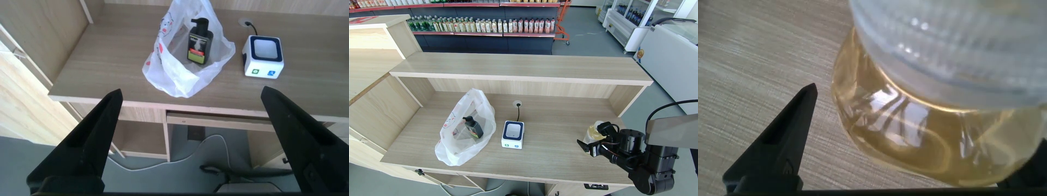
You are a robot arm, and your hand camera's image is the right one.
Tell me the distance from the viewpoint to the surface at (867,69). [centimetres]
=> Around 18cm.
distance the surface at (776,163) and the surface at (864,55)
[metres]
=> Around 0.14m.
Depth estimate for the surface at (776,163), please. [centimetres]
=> Around 7cm.
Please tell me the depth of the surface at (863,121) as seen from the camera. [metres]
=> Around 0.17m.
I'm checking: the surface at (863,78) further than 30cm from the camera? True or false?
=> False.
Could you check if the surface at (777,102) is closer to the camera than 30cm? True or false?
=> True.
